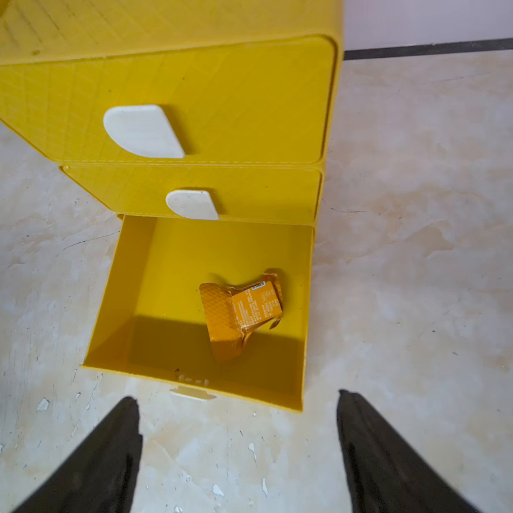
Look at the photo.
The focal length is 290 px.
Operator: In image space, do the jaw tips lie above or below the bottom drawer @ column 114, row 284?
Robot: Below.
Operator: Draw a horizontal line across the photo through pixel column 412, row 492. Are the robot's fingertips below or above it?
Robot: Above.
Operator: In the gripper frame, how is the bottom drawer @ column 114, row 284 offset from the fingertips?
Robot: Left: 4.9 inches, then down: 2.7 inches, then forward: 6.8 inches.
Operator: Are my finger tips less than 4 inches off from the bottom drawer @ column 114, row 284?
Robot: Nope.
